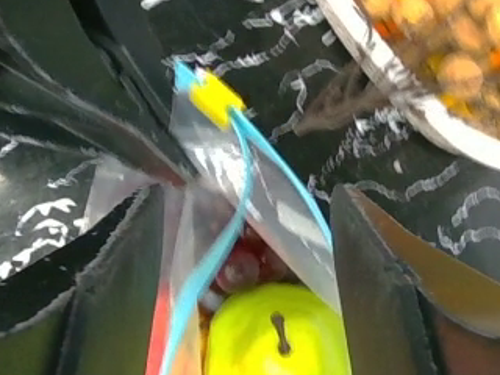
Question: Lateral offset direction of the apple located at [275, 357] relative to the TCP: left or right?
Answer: right

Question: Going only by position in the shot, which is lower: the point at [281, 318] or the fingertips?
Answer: the point at [281, 318]

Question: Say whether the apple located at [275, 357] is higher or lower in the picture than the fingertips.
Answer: lower

